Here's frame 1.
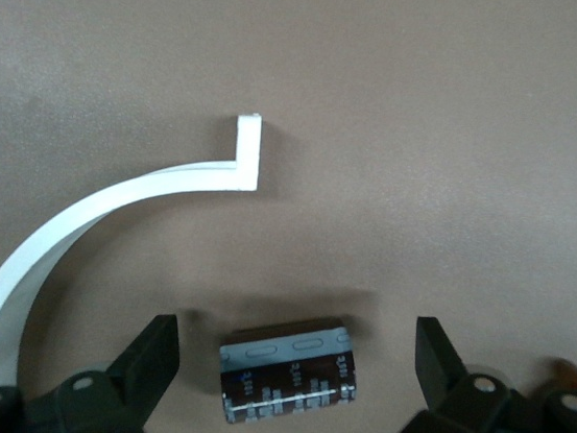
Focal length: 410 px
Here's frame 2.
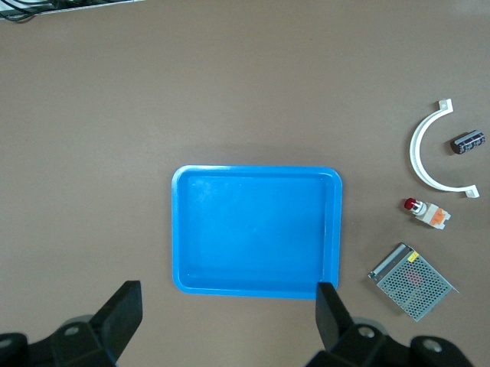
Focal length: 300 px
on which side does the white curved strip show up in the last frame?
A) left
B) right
B
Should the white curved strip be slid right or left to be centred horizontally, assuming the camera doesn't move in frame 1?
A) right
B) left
A
